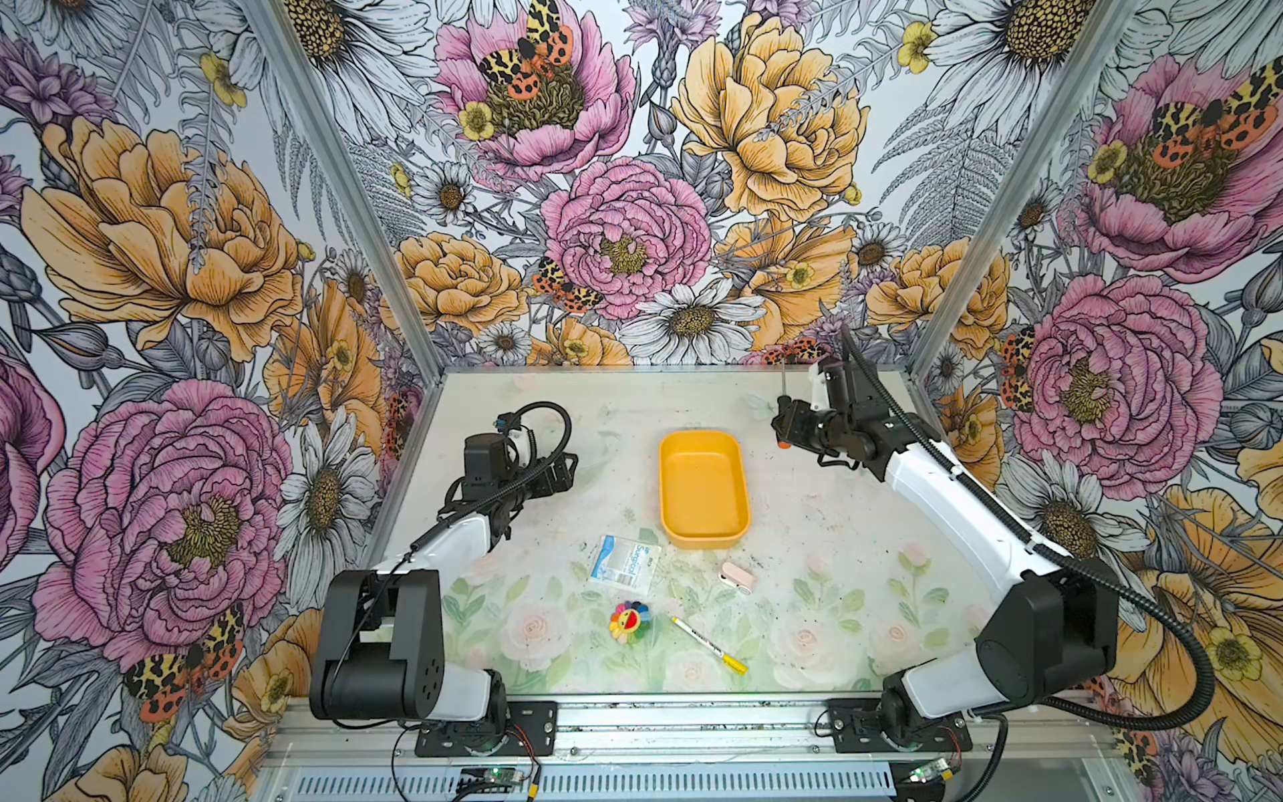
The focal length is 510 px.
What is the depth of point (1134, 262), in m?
0.71
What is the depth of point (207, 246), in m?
0.64
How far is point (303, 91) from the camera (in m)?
0.78
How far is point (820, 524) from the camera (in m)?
0.98
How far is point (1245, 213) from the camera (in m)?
0.58
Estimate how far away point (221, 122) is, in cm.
66.0
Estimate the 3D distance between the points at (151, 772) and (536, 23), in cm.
107.8
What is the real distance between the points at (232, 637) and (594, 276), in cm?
84.1
